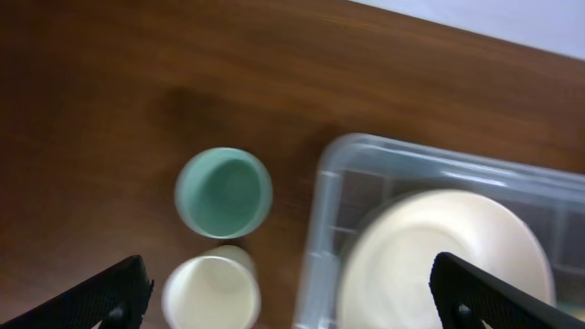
Horizontally in the frame, is the hand to the right or left of the pale teal bowl at (224, 186)?
Answer:
right
Across the image, toward the pale teal bowl at (224, 186), which way does the container at (377, 168) need to go? Left or right?
Answer:
left
